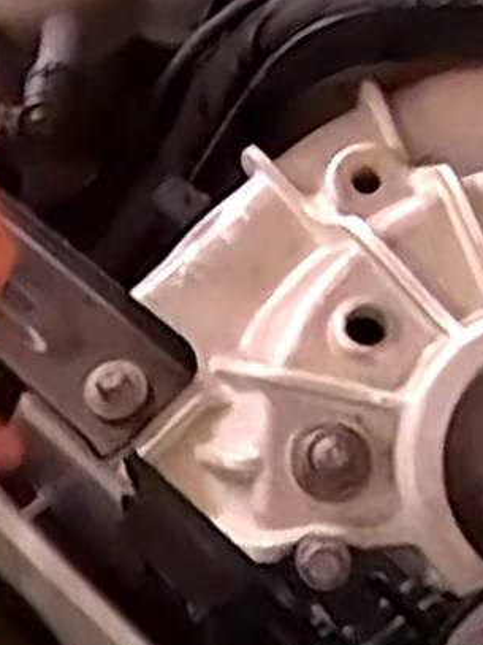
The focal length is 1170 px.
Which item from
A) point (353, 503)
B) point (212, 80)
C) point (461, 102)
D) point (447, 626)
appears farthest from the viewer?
point (212, 80)

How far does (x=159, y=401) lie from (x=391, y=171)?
0.344 ft

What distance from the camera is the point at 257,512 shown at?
318 millimetres

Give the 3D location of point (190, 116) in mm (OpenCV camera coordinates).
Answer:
(-20, -80, 448)

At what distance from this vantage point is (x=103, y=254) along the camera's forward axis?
0.482 meters

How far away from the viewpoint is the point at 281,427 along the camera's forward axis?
1.060 feet

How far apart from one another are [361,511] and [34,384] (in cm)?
13.2

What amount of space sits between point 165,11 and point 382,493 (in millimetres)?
235

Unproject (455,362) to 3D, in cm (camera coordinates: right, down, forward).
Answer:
(5.5, 1.0, 30.3)

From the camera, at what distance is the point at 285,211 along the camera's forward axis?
0.397 metres

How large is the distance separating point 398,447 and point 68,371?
13.4cm

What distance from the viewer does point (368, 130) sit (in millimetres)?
400

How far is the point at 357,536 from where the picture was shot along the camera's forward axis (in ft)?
1.003

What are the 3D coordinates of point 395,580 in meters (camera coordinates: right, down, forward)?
(0.039, 0.065, 0.301)

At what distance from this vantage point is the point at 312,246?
394mm

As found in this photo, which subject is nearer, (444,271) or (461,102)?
(444,271)

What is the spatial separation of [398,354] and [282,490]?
48 mm

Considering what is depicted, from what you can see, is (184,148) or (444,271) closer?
(444,271)

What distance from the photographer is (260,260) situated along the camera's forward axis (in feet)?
1.298

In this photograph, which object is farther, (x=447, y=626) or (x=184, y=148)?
(x=184, y=148)

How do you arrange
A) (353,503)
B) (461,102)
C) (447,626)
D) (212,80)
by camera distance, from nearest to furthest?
(447,626)
(353,503)
(461,102)
(212,80)

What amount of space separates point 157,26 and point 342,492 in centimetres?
23.3

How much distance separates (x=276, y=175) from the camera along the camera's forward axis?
1.322 ft
